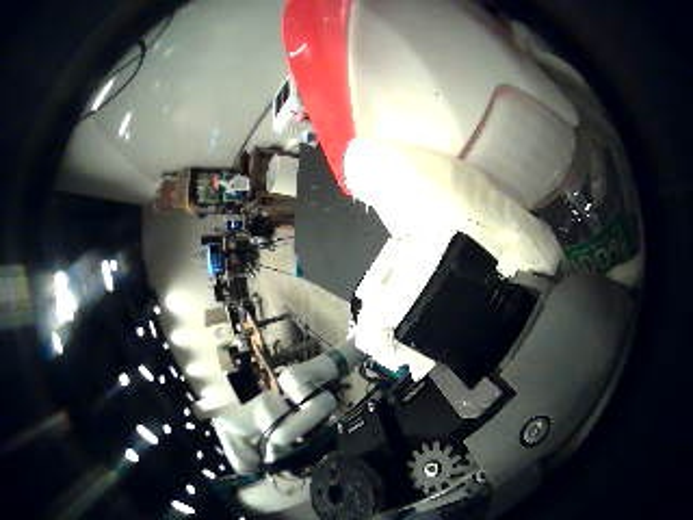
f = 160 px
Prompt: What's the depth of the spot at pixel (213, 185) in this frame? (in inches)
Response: ~38.9 in

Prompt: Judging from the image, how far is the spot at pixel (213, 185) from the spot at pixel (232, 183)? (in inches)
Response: ~6.8 in

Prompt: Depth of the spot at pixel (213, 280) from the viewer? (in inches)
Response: ~172.4 in

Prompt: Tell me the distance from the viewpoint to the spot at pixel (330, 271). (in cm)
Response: ~57.9 cm

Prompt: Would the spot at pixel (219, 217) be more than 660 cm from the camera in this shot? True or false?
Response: false

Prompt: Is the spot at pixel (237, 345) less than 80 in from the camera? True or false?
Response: false

